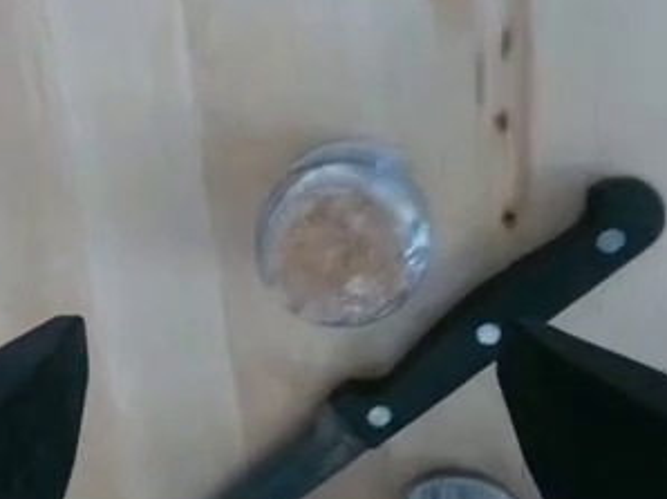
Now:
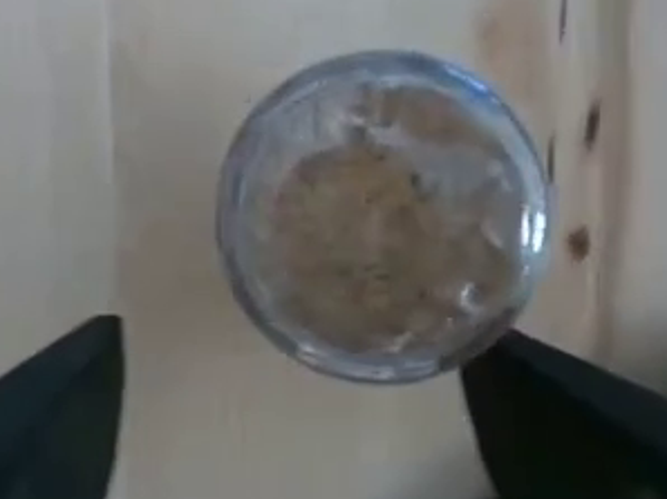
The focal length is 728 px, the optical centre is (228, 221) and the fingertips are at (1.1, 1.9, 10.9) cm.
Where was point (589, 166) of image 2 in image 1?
[507, 70]
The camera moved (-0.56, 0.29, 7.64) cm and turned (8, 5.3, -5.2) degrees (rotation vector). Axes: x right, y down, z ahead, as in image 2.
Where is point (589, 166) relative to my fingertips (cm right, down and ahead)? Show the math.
Same point in image 1: (507, 70)
Lens distortion: small
Corrected for the turn = (507, 70) rotated by (-8, -5.3, 5.2) degrees = (436, 198)
Disparity in x = 436 - 589 = -153 px
Pixels from centre = 436 - 228 = 208 px
Depth = (focal length * move right - pixels from centre * move ahead) / disparity = (728 * (-0.56) - 208 * 7.64) / (-153) = (-407.68 - 1589.12) / (-153) = -1996.8 / (-153) = 13.1 cm
Right of the camera = (x - centre x) * depth / focal length = (589 - 228) * 13.1 / 728 = 6.5 cm
Down from the camera = (y - centre y) * depth / focal length = (166 - 221) * 13.1 / 728 = -1.0 cm
From the fingertips = (right, down, depth) - fingertips = (6.5, -1.0, 13.1) - (1.1, 1.9, 10.9) = (5.4, -2.9, 2.2) cm
Between the fingers? no
